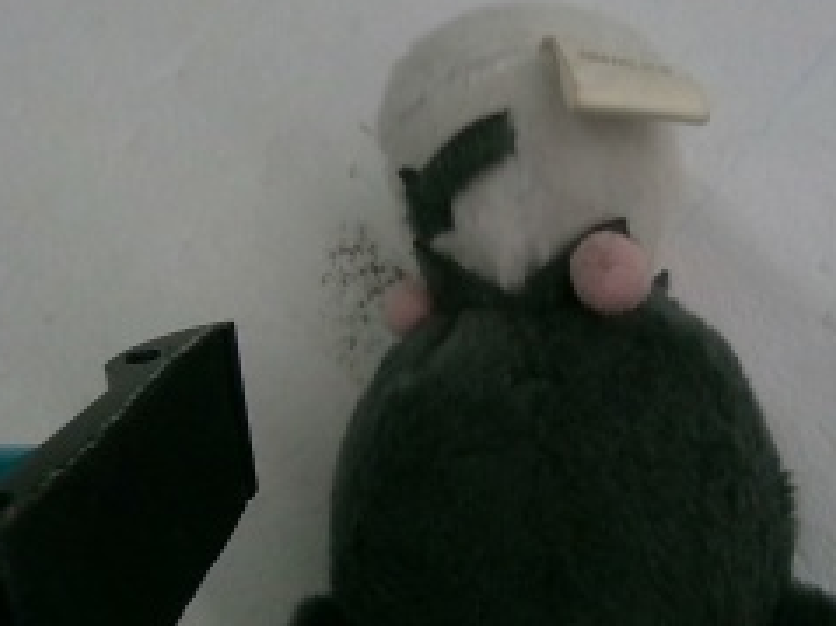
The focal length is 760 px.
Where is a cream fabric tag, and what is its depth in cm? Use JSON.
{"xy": [627, 78], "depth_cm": 9.3}
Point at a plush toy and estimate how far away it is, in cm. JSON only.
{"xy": [557, 477], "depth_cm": 8.5}
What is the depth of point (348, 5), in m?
0.171
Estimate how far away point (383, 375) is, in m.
0.100
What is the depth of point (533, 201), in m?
0.096
